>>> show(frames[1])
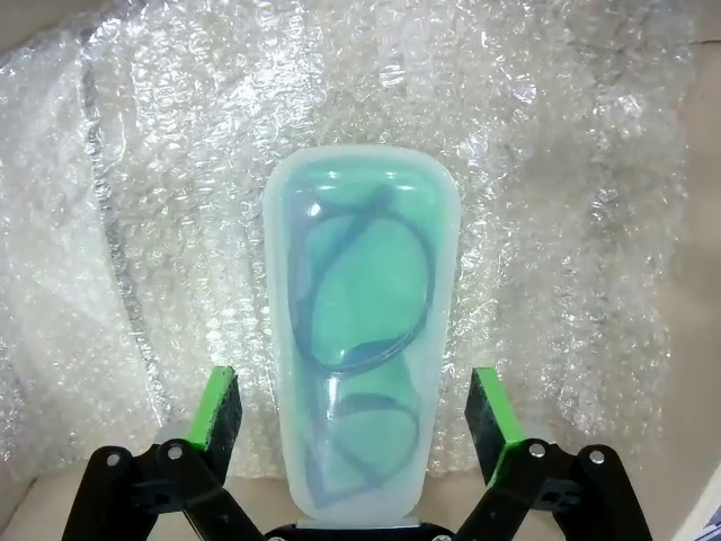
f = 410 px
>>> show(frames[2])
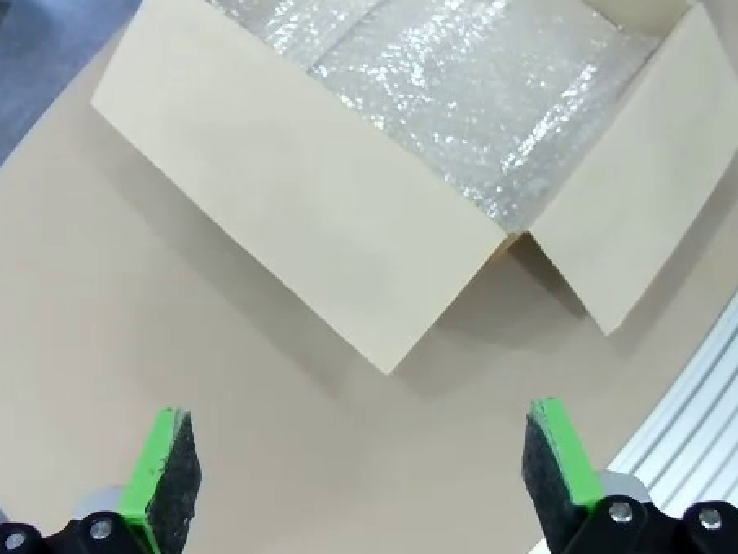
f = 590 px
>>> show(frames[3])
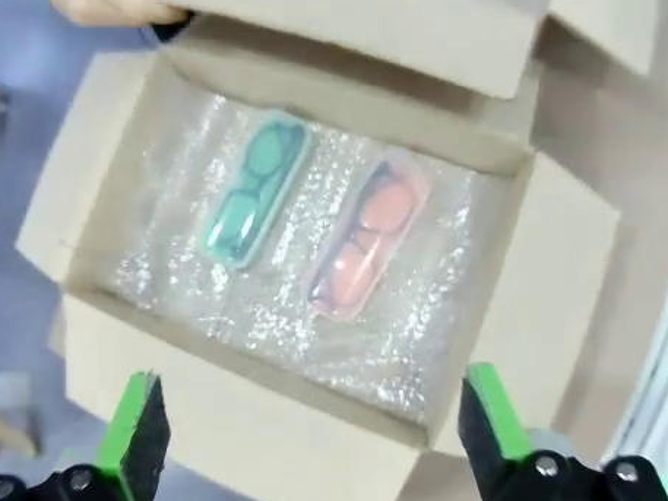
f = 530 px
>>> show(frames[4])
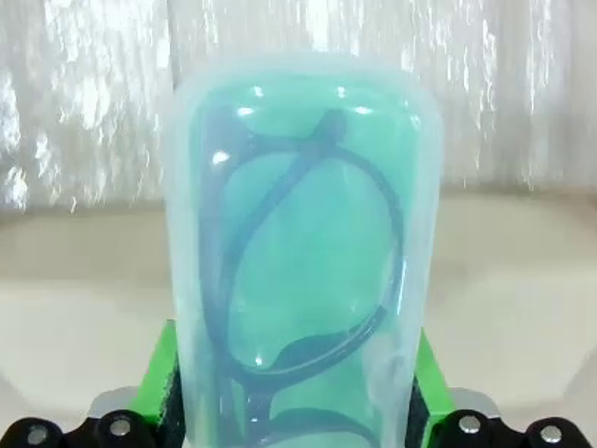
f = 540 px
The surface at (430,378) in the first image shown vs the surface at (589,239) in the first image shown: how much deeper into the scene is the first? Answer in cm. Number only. 2.1
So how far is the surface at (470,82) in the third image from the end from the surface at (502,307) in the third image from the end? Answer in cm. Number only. 19.0
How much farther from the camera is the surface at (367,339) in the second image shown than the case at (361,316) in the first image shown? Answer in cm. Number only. 27.6
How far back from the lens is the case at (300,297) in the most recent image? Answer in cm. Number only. 12.4
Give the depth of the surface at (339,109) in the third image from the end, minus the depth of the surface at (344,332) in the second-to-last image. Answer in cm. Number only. -11.8
